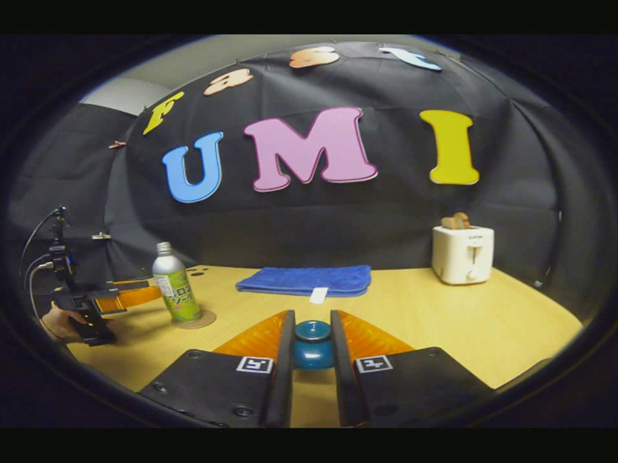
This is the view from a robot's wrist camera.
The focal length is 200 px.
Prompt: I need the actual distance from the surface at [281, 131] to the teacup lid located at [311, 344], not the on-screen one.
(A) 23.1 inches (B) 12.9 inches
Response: A

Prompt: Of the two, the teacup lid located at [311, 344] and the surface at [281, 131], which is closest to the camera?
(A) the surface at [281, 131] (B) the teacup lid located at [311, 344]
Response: B

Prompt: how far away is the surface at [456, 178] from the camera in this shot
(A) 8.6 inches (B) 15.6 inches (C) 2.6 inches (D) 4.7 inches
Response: B

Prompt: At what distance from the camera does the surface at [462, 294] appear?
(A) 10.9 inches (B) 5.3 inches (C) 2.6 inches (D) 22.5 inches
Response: A

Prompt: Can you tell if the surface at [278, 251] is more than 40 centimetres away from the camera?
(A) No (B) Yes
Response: B

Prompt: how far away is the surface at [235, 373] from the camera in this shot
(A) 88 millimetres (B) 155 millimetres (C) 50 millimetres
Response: C

